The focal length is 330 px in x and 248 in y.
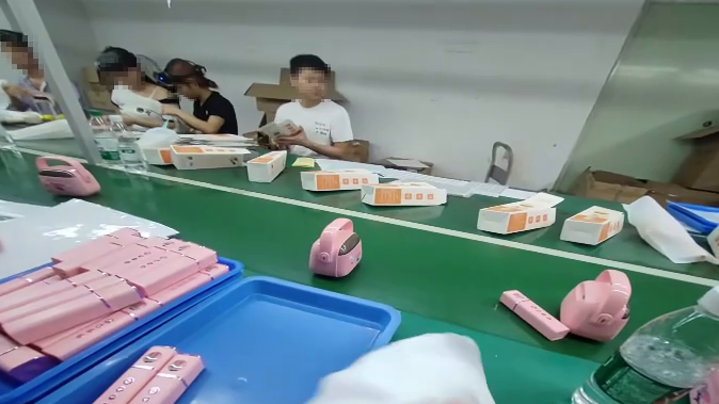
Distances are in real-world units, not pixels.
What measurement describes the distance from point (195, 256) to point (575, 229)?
0.84 meters

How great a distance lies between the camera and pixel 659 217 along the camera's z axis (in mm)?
858

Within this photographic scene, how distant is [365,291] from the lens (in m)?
0.54

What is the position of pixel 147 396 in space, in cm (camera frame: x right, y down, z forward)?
(-20.5, 24.5, 28.4)

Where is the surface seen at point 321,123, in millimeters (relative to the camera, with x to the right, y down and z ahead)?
(-189, -520, 2014)

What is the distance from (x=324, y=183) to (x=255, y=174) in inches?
9.49

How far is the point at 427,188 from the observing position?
108.4cm

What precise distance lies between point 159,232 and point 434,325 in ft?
1.87

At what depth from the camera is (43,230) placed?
0.67 metres

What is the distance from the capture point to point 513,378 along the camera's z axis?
0.34 m

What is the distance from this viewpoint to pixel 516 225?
0.84m

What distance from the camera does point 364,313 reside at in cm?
42.6

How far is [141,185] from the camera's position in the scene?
49.50 inches

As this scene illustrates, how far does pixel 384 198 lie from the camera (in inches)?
39.49

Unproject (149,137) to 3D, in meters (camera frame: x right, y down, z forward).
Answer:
(-0.856, -0.323, 1.589)

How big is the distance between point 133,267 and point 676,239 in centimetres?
116.6
